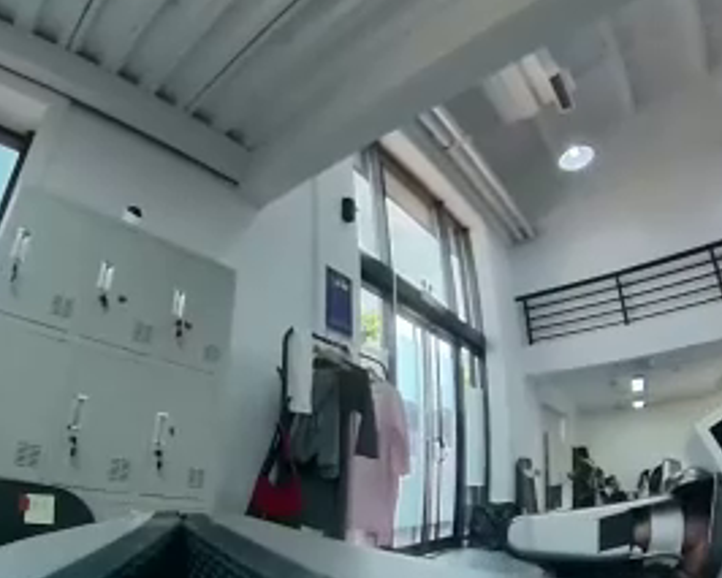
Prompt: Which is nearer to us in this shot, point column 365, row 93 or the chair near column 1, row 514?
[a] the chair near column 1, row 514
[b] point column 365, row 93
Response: a

